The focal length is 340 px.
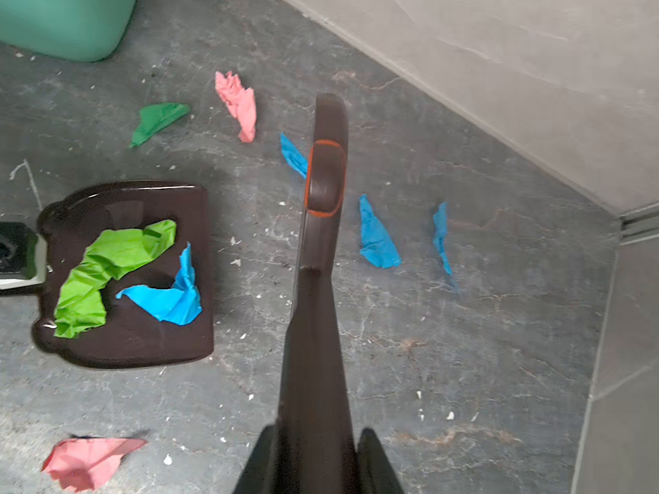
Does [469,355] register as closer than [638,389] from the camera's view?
Yes

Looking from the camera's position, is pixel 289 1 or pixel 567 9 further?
pixel 289 1

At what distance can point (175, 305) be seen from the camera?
0.327m

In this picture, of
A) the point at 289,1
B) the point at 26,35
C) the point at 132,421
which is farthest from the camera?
the point at 289,1

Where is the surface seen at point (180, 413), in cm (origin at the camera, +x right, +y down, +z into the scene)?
(-15.7, 16.3, 35.4)

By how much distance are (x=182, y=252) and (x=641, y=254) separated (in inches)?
27.32

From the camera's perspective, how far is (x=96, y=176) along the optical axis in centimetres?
38.5

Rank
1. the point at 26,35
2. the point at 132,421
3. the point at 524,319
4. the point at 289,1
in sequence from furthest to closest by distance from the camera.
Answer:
the point at 289,1, the point at 524,319, the point at 26,35, the point at 132,421

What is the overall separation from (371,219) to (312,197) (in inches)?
11.96

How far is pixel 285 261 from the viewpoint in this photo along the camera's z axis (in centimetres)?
41.7

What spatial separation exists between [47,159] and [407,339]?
0.466m

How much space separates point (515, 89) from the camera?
0.492 meters

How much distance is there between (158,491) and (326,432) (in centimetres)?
35.5

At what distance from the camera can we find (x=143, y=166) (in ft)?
1.315

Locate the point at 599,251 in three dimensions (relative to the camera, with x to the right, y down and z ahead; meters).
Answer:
(0.414, 0.006, 0.541)

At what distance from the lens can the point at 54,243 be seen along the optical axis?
30.7cm

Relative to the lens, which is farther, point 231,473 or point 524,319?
point 524,319

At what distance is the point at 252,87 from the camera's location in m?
0.459

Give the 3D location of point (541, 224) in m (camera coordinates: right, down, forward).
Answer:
(0.319, -0.032, 0.527)

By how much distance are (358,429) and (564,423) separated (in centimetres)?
28.6

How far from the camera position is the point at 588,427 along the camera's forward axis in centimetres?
51.6

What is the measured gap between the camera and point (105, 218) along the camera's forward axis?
328mm

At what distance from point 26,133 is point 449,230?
0.531m
